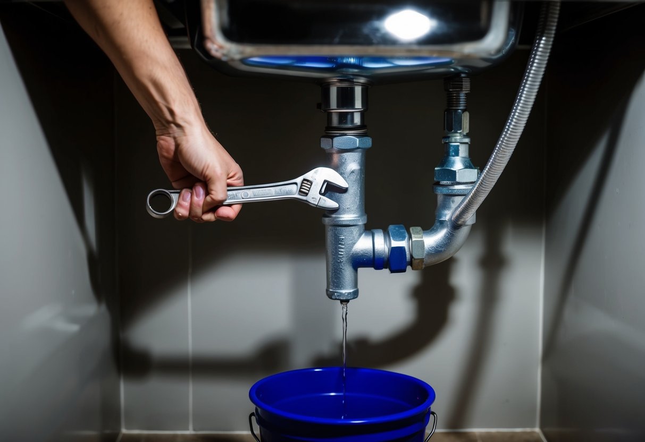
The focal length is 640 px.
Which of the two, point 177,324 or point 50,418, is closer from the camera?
point 50,418

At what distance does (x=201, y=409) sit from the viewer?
0.95 metres

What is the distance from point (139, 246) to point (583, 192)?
2.03 feet

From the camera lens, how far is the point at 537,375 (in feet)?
3.14

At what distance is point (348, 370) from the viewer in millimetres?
827

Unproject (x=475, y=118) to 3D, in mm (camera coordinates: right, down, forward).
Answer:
(216, -145, 901)

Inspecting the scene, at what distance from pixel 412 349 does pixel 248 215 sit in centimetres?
31

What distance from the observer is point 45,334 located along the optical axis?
703 mm

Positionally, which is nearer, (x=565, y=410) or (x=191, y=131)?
(x=191, y=131)

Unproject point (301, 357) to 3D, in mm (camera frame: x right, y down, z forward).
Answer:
(-32, 203, 947)

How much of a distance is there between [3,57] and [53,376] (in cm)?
36

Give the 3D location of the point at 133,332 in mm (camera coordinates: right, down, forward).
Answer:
(-280, 165, 944)

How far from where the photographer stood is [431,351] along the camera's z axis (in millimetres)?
944

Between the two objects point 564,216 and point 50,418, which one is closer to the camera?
point 50,418

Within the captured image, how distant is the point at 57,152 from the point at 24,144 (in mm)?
82

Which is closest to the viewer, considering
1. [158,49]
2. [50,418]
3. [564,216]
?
[158,49]

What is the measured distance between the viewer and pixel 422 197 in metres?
0.91

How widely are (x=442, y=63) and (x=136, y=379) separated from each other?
64 centimetres

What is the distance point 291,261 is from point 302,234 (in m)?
0.04

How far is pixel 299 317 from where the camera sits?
0.94 metres

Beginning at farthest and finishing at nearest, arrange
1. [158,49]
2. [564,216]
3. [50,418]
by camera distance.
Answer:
[564,216], [50,418], [158,49]

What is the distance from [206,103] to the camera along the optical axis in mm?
899

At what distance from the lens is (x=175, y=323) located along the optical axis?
3.08 ft
